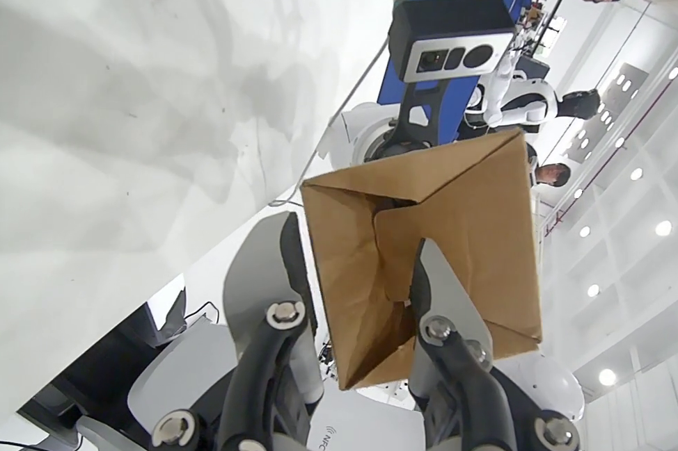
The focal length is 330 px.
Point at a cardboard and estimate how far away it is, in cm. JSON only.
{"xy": [463, 196], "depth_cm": 11.7}
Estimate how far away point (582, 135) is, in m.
5.99
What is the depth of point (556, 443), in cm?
6.6
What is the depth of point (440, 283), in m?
0.11
